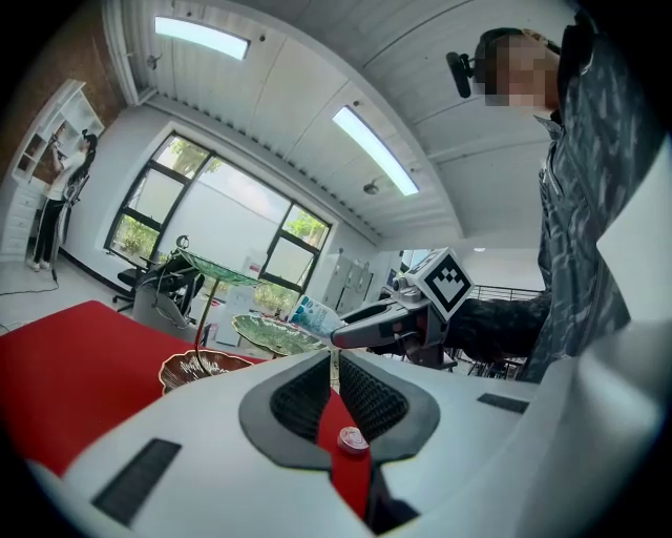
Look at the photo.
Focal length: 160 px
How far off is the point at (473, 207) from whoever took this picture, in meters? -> about 1.773m
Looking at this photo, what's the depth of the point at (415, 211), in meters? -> about 2.460m
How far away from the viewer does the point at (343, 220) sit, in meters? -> about 3.131m
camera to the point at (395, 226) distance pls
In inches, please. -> about 122.4in
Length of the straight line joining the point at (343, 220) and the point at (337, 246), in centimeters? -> about 55.7cm
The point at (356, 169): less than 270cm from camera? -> yes
